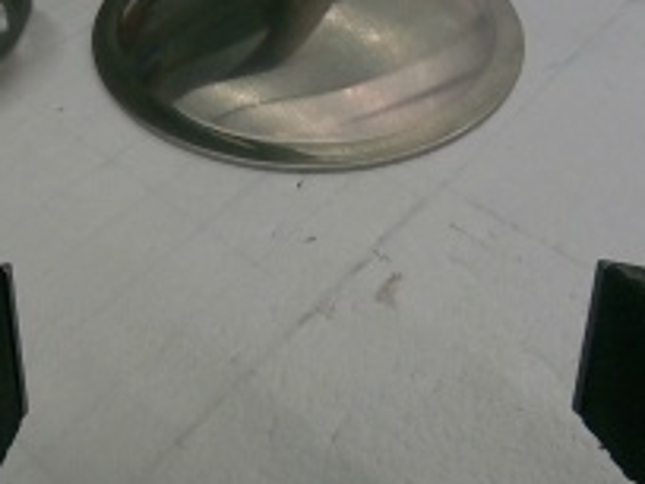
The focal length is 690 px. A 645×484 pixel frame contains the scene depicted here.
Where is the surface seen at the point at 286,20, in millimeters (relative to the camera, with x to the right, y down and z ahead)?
(-13, -73, 231)

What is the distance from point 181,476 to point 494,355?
0.07 m

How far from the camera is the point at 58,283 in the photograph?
165 millimetres

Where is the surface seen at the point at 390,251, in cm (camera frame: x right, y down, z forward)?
(1.6, 0.3, 17.8)

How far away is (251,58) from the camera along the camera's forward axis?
22.1 centimetres

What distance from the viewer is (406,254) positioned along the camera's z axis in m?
0.18

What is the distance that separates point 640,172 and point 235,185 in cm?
11.1

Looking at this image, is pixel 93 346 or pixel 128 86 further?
pixel 128 86

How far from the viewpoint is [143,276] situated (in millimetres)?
168

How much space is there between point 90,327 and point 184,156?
62 millimetres

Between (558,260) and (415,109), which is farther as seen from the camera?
(415,109)

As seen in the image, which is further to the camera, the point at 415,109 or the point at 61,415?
the point at 415,109

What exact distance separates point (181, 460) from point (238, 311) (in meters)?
0.04

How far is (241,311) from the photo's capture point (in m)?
0.16

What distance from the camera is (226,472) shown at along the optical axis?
0.450ft

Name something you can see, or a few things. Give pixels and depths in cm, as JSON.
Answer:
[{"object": "stand", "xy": [308, 42], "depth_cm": 22.5}]

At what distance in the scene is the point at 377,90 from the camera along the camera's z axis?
216mm

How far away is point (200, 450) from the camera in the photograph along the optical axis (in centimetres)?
14.0
